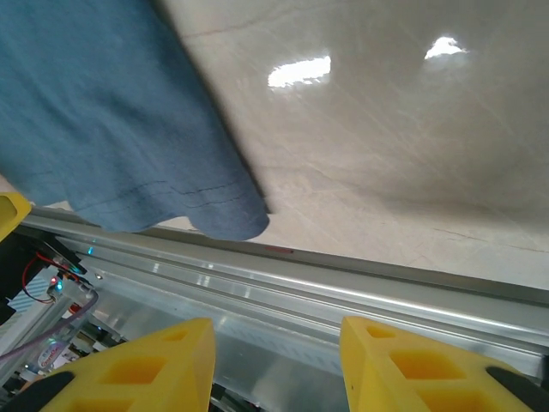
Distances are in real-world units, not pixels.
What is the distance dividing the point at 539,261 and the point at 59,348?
0.982 m

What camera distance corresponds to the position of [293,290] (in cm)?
18.7

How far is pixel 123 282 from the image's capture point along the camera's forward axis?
363mm

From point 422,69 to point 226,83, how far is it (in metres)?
0.052

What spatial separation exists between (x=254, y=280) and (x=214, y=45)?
0.140 m

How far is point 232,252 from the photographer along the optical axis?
0.653 feet

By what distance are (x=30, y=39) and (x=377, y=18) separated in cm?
11.8

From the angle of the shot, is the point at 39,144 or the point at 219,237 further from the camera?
the point at 39,144

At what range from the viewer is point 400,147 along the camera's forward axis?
0.284 feet

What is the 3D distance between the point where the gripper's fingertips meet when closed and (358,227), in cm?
4.8

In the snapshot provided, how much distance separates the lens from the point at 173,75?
98 millimetres

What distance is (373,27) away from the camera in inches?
2.68

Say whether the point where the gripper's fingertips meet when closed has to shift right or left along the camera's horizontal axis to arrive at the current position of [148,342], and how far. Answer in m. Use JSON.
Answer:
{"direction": "left", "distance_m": 0.029}

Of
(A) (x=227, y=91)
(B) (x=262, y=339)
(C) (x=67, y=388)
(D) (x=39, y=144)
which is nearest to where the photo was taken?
(C) (x=67, y=388)

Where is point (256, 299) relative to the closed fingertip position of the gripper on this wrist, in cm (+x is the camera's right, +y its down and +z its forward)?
(-1.1, 2.7, 13.2)

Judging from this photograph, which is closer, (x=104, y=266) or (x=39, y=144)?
(x=39, y=144)

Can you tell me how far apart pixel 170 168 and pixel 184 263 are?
121 mm

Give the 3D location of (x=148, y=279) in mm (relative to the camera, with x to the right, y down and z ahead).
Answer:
(-113, 67, 311)

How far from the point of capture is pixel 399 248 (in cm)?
11.8

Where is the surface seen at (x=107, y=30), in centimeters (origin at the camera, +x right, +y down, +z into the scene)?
(-4.8, -5.2, 9.8)

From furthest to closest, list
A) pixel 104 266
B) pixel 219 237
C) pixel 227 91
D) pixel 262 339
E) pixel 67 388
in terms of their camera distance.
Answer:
pixel 104 266, pixel 262 339, pixel 219 237, pixel 227 91, pixel 67 388

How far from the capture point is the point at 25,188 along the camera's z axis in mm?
224

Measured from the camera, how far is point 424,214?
100mm

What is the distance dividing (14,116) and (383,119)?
0.583 feet

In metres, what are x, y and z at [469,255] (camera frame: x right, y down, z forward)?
(0.062, 0.015, 0.105)

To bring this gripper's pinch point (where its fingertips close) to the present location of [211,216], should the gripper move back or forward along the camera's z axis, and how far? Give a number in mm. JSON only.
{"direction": "forward", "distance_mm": 41}

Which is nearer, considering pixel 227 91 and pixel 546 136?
pixel 546 136
